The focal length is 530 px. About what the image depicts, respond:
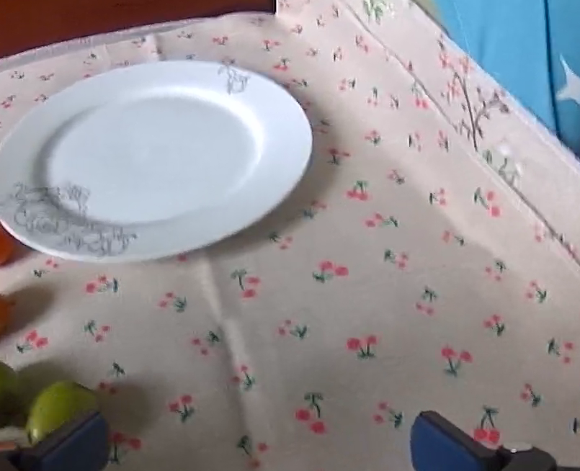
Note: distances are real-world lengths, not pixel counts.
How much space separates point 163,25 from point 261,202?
0.841 feet

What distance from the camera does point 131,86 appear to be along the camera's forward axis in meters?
0.382

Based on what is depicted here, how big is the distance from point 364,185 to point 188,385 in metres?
0.162

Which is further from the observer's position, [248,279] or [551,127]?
[248,279]

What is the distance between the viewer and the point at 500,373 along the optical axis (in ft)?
0.755

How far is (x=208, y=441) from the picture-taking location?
0.208m

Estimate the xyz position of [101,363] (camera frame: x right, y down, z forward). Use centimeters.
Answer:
(-8.7, 5.9, 23.3)

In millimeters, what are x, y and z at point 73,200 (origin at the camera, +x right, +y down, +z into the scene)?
(-128, -23, 301)

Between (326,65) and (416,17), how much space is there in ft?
0.440

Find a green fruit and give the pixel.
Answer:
[61,409]

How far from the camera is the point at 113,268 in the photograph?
0.274m

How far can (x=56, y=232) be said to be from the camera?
10.66 inches

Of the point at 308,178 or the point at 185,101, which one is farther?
the point at 185,101

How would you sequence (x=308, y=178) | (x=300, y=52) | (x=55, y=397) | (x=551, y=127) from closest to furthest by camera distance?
(x=55, y=397), (x=551, y=127), (x=308, y=178), (x=300, y=52)

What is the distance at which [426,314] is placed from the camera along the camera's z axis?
0.252 meters

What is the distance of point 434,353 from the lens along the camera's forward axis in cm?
23.8

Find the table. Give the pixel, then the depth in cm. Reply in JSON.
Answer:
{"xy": [340, 312], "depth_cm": 25.4}

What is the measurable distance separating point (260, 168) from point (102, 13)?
0.246m

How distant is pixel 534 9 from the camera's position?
0.681ft
